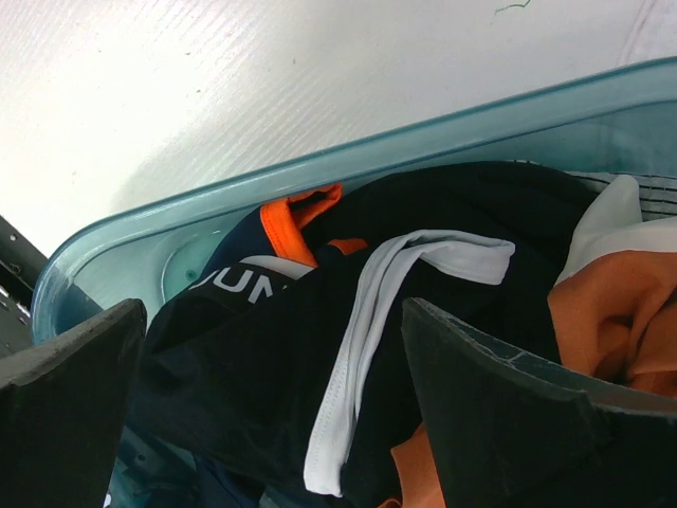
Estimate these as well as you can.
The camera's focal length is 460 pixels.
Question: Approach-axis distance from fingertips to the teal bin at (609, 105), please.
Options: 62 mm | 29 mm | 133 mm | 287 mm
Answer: 62 mm

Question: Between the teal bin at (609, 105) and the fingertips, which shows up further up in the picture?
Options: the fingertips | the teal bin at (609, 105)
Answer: the teal bin at (609, 105)

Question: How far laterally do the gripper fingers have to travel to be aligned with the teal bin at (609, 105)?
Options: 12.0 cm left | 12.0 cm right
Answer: 12.0 cm right

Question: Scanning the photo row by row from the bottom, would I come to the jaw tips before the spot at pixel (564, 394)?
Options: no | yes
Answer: no

